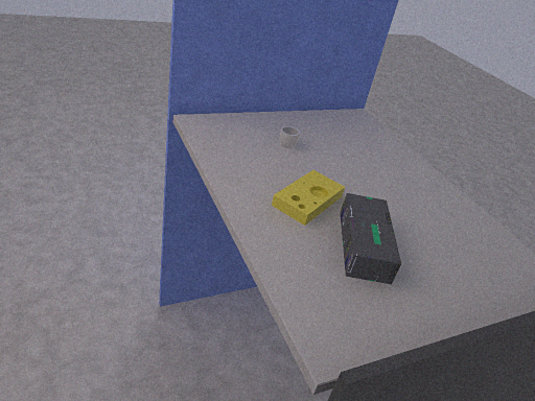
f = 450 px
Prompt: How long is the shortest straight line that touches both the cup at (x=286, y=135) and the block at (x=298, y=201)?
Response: 15.8 cm

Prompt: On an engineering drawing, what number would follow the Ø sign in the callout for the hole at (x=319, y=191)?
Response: 5.0 cm

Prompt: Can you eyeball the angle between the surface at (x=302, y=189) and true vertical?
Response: 90°

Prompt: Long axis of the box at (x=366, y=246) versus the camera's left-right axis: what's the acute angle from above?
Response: 86°

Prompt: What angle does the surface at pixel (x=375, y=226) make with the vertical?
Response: 90°

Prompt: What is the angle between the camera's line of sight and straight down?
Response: 54°

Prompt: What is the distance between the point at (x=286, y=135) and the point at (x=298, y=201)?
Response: 30.8 cm

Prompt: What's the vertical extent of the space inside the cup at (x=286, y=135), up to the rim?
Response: 4.2 cm

